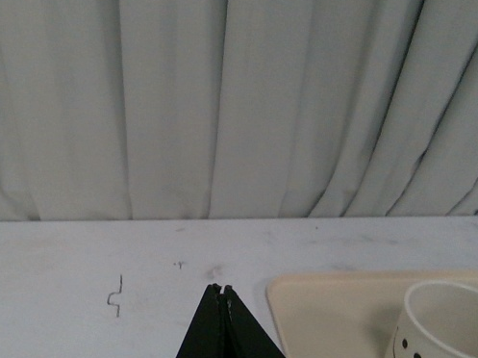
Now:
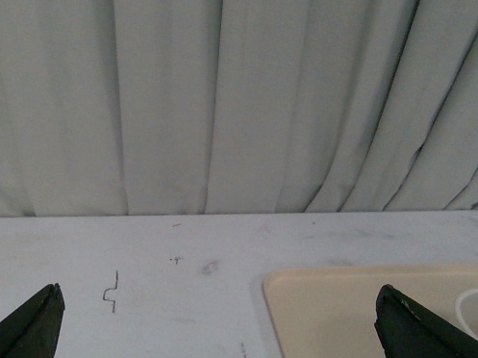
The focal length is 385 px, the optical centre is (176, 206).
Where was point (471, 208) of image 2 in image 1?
[474, 214]
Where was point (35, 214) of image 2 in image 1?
[40, 218]
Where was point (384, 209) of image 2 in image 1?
[387, 214]
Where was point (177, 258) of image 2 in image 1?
[181, 263]
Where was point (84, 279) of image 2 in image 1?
[88, 283]
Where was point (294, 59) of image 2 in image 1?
[298, 66]
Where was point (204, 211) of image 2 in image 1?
[208, 216]
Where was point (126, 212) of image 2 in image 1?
[130, 216]
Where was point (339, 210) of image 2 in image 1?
[342, 215]
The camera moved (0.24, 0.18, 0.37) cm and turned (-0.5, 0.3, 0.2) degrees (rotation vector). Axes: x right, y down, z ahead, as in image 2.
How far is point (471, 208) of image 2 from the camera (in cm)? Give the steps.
Same point in image 1: (474, 214)
Lens distortion: small
With the camera's turn undone = (474, 214) rotated by (0.5, -0.3, -0.2) degrees = (471, 210)
Parallax in y = 210 - 208 = 2 px, too small to triangulate
Depth ≈ 62.6 cm
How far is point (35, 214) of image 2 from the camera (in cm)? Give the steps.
Same point in image 1: (40, 218)
Lens distortion: small
With the camera's turn undone = (40, 218) rotated by (0.5, -0.3, -0.2) degrees = (38, 215)
Parallax in x = 38 - 35 = 3 px, too small to triangulate
Depth ≈ 59.5 cm
